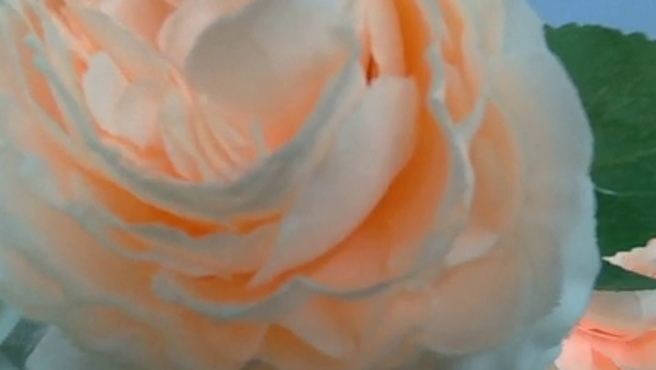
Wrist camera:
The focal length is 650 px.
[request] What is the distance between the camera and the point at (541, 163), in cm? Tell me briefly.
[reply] The distance between the lens and the point at (541, 163) is 7 cm.
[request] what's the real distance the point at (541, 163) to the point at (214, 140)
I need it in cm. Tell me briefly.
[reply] The distance from the point at (541, 163) to the point at (214, 140) is 3 cm.
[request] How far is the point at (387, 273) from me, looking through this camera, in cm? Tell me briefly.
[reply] Measured from the camera, the point at (387, 273) is 7 cm away.
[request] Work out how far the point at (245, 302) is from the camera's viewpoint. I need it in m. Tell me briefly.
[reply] The point at (245, 302) is at a depth of 0.07 m.
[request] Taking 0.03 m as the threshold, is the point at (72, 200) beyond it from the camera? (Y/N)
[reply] Y
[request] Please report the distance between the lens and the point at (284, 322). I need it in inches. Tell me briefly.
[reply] The distance from the camera to the point at (284, 322) is 3 in.
